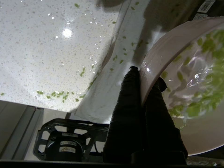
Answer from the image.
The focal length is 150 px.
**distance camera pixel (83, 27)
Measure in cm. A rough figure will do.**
32 cm

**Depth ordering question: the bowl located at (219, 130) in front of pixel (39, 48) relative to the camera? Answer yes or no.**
yes

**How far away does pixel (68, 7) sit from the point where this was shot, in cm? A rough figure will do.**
30 cm

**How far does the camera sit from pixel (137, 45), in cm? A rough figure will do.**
34 cm

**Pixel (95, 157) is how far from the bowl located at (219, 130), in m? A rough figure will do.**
0.41 m

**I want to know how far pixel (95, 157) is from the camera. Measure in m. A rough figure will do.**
0.47 m

